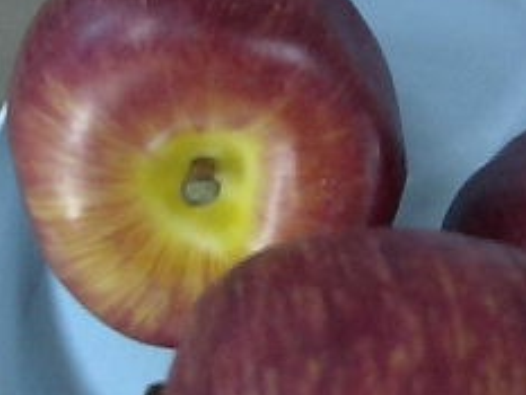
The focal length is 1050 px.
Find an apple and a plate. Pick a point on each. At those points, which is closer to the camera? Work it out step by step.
Apple: at (202, 118), depth ≈ 17.8 cm
Plate: at (513, 23), depth ≈ 24.1 cm
Depths: 17.8 < 24.1
Answer: apple
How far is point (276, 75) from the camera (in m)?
0.178
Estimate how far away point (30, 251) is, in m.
0.248
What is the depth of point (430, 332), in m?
0.133
